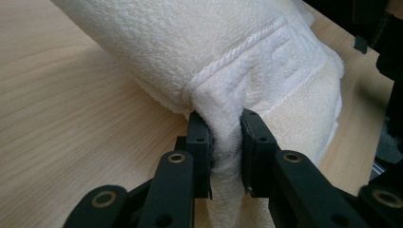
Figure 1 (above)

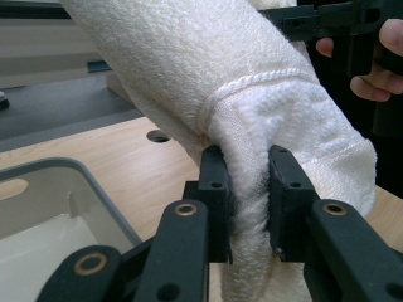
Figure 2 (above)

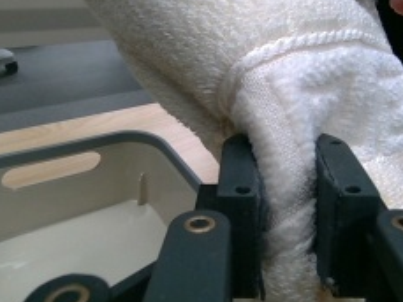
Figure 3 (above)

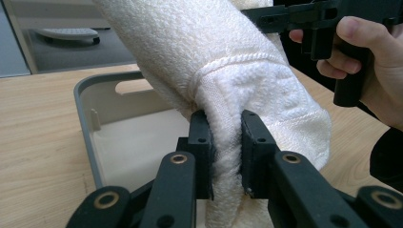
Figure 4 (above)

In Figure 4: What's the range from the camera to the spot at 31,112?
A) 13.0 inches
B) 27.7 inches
A
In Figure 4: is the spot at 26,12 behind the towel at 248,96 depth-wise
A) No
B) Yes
B
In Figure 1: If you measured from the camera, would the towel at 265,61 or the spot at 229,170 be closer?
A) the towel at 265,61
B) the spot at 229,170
B
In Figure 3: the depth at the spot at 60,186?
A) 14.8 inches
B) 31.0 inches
A
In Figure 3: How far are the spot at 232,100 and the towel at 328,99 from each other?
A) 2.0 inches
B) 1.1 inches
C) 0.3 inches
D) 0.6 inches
B
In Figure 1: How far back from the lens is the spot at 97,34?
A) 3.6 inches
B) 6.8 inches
A
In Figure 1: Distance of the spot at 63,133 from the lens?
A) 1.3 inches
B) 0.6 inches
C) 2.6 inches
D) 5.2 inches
D
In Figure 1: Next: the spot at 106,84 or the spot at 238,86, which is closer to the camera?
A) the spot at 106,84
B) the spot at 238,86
B
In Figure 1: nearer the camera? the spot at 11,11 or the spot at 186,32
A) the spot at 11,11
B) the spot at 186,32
B
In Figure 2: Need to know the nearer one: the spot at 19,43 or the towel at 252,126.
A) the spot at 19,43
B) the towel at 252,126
B
